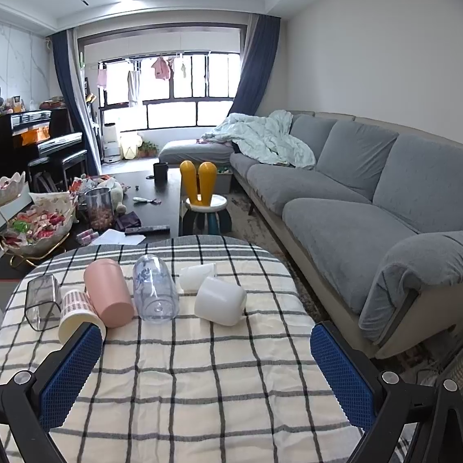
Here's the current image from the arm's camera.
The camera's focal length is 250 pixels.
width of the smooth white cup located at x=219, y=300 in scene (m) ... 0.071
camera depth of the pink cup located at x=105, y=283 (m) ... 0.376
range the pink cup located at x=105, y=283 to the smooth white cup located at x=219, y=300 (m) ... 0.180
